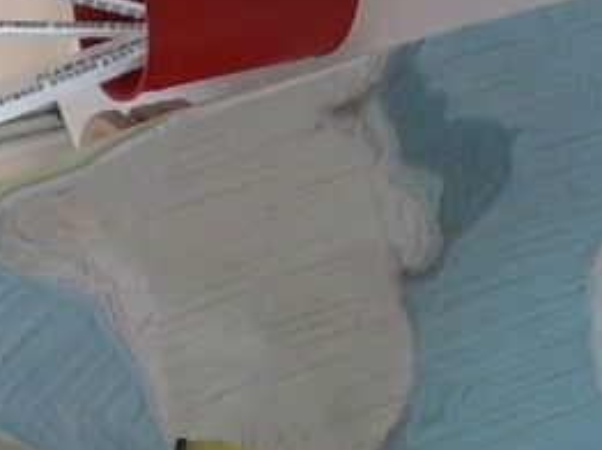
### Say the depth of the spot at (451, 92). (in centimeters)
It's 15.3 cm away.

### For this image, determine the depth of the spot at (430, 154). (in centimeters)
15.0 cm, roughly.

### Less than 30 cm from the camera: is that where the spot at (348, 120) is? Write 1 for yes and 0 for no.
1

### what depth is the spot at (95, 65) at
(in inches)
17.4 in or so.

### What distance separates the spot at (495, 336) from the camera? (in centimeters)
Roughly 15.3 cm.

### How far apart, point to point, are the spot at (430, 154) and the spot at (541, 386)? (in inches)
I'd say 1.6 in.

